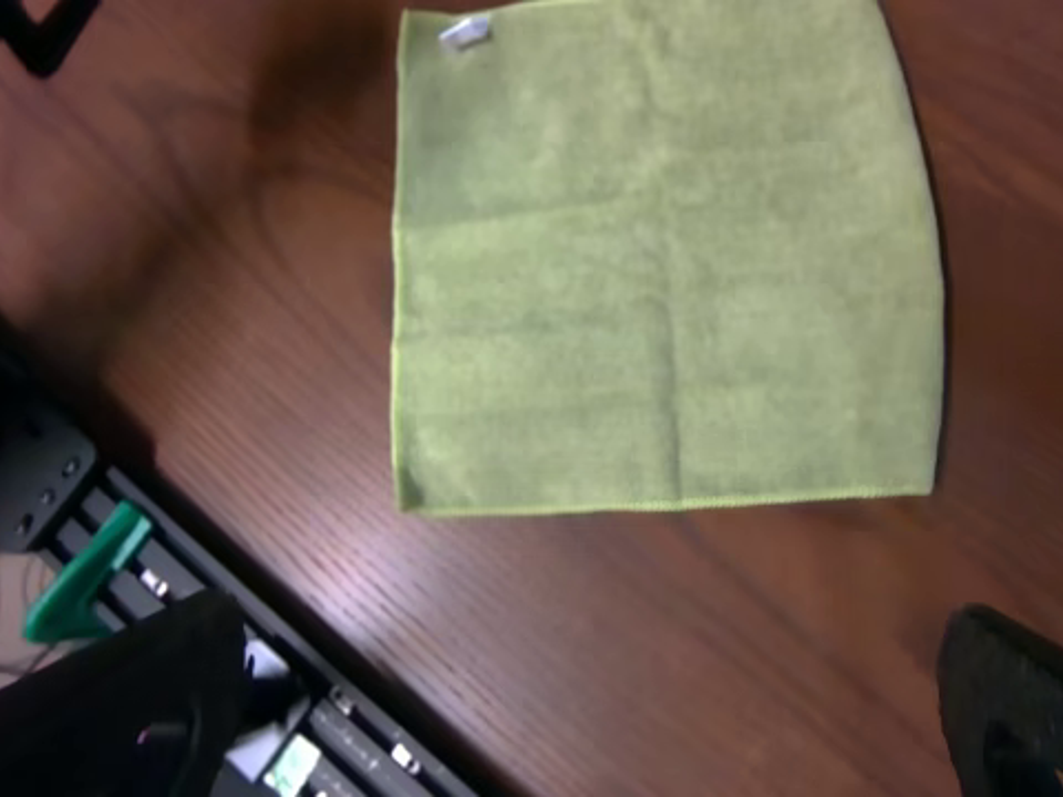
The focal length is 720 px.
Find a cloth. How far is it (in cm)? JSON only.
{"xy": [669, 324], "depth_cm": 37.6}
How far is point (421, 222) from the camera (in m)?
0.406
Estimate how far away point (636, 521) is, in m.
0.357
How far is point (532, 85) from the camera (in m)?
0.418
